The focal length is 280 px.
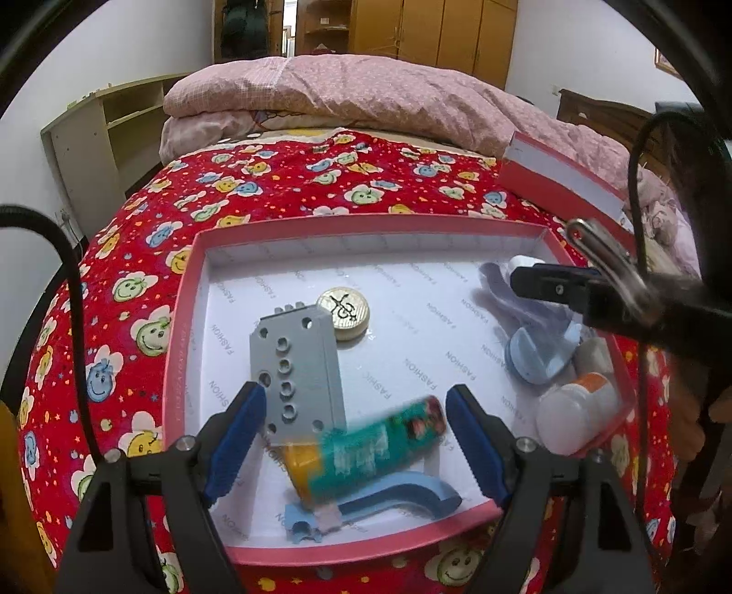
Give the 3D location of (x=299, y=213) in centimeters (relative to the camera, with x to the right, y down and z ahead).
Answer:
(-4.8, -8.7, 23.3)

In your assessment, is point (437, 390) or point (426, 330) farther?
point (426, 330)

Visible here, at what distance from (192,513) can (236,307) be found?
129 mm

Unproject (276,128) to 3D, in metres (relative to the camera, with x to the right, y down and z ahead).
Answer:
(-0.179, -0.421, 0.522)

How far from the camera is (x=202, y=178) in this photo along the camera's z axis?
0.303 m

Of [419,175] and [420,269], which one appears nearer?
[420,269]

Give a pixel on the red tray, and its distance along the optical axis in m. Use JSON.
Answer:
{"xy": [183, 320], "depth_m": 0.125}

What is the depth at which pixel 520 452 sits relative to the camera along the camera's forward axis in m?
0.066

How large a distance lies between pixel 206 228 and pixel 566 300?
271 millimetres

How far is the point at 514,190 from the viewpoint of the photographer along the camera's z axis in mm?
343

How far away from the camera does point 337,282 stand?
0.177 metres

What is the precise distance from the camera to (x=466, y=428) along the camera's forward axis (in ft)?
0.294

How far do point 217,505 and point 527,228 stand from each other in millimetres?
287

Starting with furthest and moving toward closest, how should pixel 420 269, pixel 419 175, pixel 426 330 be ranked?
1. pixel 419 175
2. pixel 420 269
3. pixel 426 330

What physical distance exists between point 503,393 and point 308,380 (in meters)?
0.115

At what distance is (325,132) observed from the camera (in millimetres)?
504

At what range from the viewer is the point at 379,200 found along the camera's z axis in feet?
0.824

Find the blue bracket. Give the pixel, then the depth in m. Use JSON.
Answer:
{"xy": [389, 498], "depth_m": 0.104}

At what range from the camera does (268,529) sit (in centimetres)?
9.6
